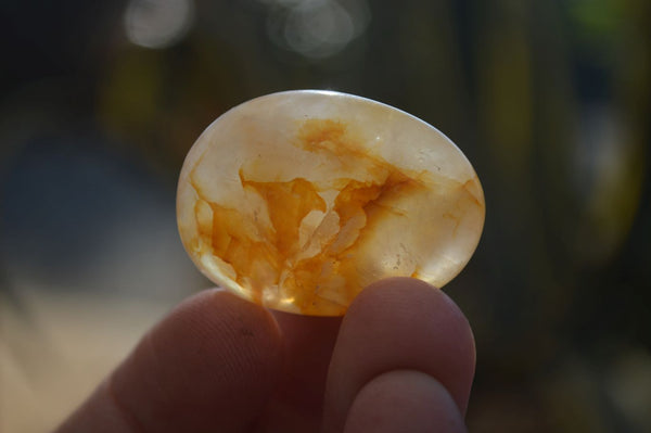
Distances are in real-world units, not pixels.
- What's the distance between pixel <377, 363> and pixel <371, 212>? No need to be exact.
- I'd say 2 cm.
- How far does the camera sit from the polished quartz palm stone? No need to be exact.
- Looks like 11 cm.
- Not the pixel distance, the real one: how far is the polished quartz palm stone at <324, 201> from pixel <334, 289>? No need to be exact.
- Best guess: 1 cm.
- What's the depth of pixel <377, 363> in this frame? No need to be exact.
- That's 10 cm.
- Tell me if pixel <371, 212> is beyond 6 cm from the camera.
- Yes.
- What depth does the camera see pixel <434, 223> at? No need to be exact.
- 11 cm from the camera.
